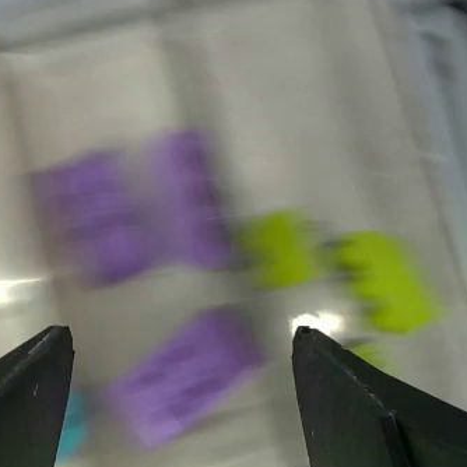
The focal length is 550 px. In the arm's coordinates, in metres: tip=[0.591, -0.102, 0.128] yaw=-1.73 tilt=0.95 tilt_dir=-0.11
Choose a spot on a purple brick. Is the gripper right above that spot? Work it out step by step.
Purple brick: at (176, 383)
Spot straight below the gripper: (196, 329)
Offset right in the picture ≈ -0.008 m
Offset up in the picture ≈ -0.021 m
Picture right, in the arm's axes = (cos(yaw), sin(yaw)) = (cos(-1.73), sin(-1.73)) = (-0.159, -0.987)
Picture up, in the arm's axes = (-sin(yaw), cos(yaw)) = (0.987, -0.159)
Move = offset right * picture right + offset up * picture up = -0.008 * (-0.159, -0.987) + (-0.021) * (0.987, -0.159) = (-0.019, 0.011) m
Goal = tip + move = (0.591, -0.102) + (-0.019, 0.011) = (0.572, -0.091) m
Length of the move = sqrt((-0.019)^2 + 0.011^2) = 0.022 m
Lined up (within 0.02 m)? 0.022 >= 0.02, so no
